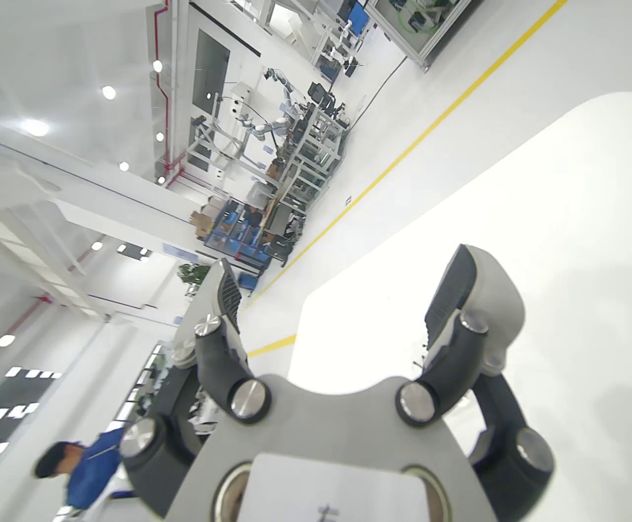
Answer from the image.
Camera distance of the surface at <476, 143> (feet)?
4.8 ft
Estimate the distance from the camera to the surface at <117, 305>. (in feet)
18.6 ft
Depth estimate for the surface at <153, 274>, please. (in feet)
20.5 ft
